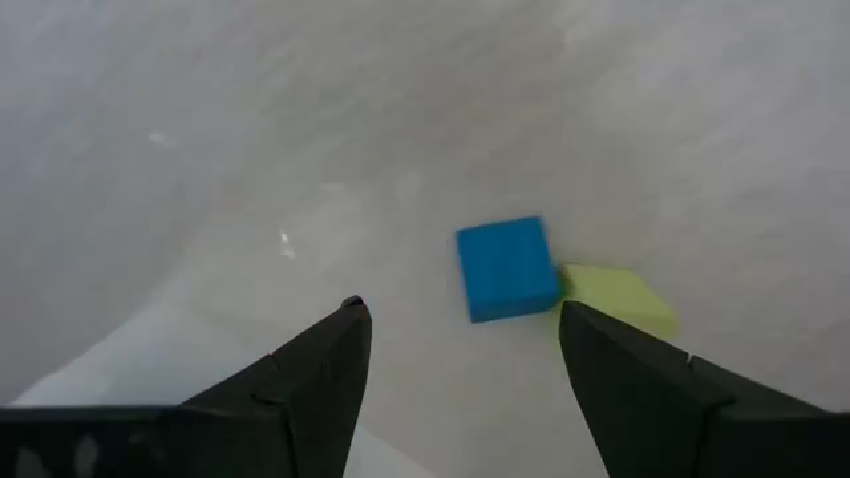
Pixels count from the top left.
Q1. Is the small blue block near column 506, row 268 farther than 3 inches from the gripper's fingertips by straight-line distance?
A1. no

Q2. If the goal is to move the gripper away from the yellow-green block near column 618, row 299, is the correct sideways direction left or right?
A2. left

